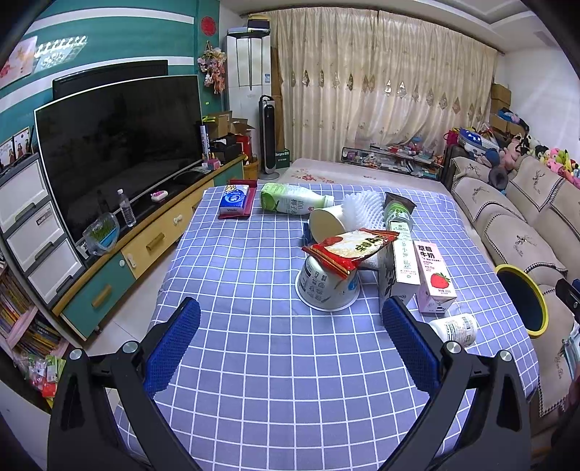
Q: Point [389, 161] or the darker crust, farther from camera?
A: darker crust not visible
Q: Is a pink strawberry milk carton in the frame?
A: yes
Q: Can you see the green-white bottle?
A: yes
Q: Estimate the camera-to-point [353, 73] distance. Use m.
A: 2.088
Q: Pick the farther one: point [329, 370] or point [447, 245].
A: point [447, 245]
